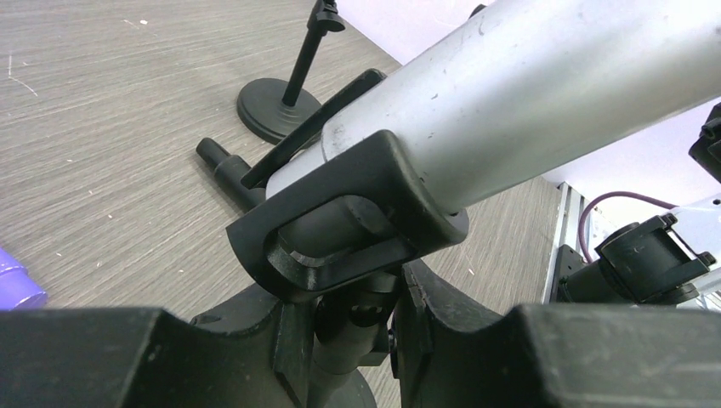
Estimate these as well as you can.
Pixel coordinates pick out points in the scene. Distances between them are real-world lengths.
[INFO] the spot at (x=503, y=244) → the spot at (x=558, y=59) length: 0.464 meters.
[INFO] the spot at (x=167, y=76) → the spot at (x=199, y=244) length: 0.222 meters.
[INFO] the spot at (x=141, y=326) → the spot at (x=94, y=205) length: 0.309 meters.
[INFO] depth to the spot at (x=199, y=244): 0.301 meters.
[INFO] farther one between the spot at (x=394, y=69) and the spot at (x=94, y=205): The spot at (x=394, y=69).
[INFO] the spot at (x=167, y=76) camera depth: 0.406 meters.
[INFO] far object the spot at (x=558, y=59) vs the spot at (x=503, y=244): The spot at (x=503, y=244).
